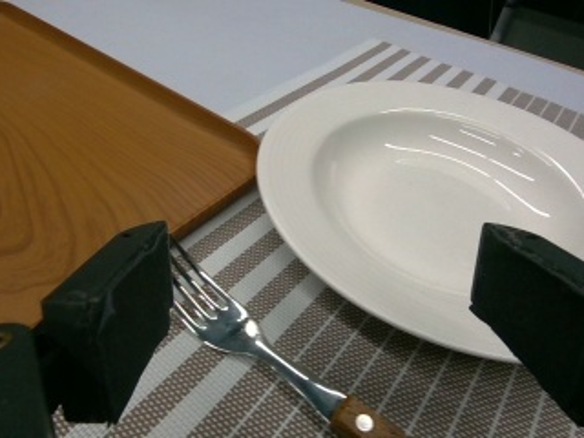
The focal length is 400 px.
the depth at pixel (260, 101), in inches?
12.5
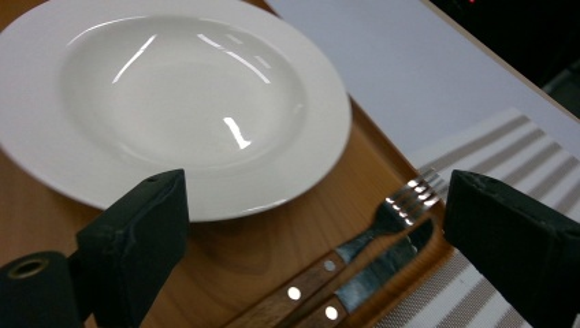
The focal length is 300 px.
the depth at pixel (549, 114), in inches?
15.5
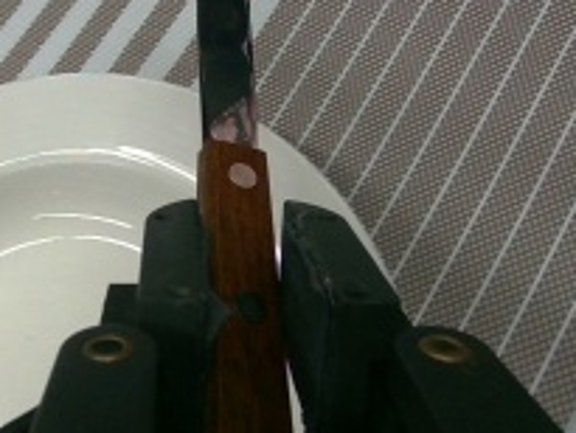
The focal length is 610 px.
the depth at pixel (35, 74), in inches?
9.3
